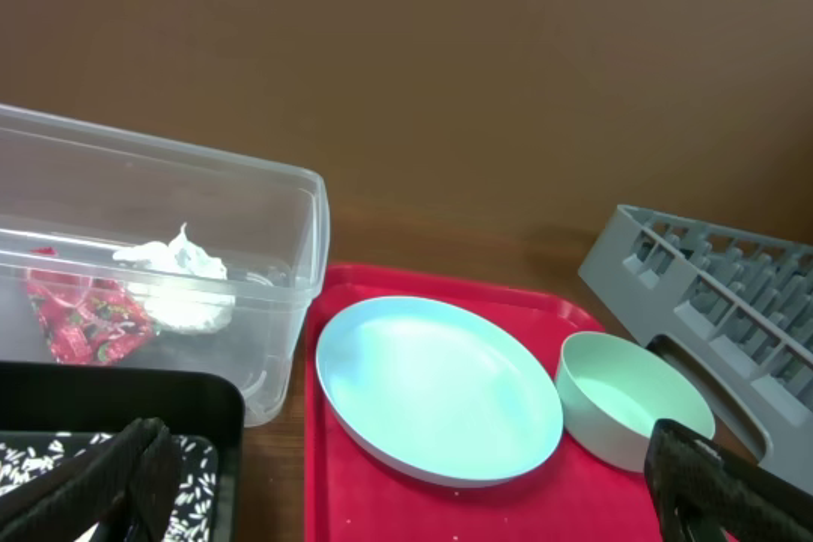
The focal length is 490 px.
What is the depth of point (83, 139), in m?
0.354
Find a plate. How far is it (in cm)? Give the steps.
Pixel: (440, 392)
Edges: (321, 334), (553, 450)
Size in pixels = √((553 - 321)² + (450 - 334)²) = 259 px
Real size ≈ 18.2 cm
Depth = focal length × real size / size in pixels = 490 × 18.2 / 259 = 34.4 cm
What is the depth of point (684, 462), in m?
0.082
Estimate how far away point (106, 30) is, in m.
0.479
